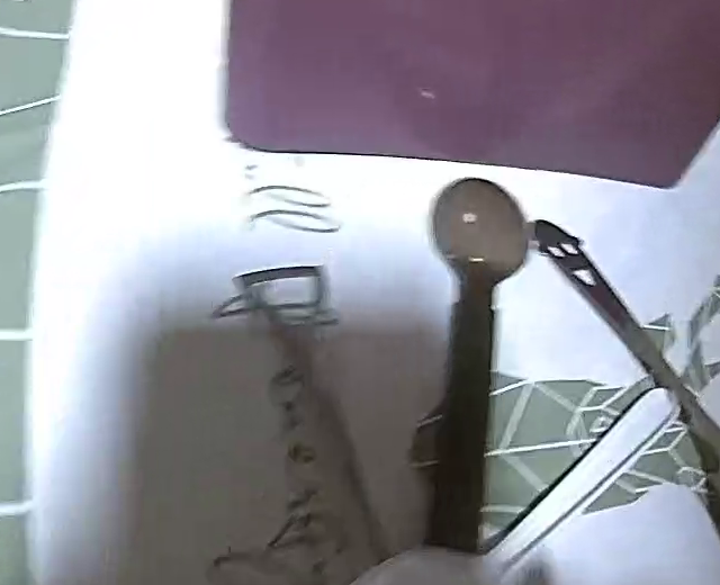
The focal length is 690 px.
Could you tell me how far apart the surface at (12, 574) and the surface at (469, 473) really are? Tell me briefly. Looks like 4.3 inches.
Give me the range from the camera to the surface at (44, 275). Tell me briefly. Approximately 6.9 inches.
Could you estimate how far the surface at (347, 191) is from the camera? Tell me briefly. That's 8.5 inches.
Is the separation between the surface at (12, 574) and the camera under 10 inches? yes
